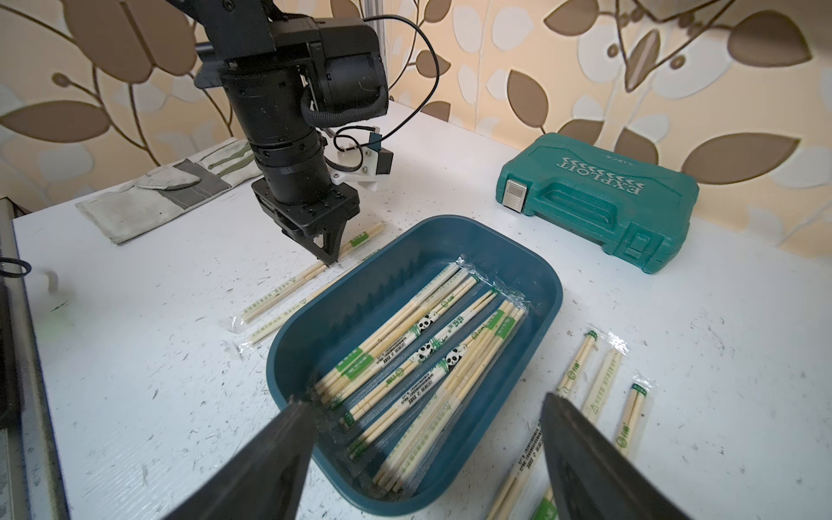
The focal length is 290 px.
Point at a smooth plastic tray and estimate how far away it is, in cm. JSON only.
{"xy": [509, 256], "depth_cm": 32.1}
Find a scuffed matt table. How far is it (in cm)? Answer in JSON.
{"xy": [179, 360], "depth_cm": 28.3}
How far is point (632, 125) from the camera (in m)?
0.50
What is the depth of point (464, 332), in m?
0.31
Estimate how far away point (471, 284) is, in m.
0.35
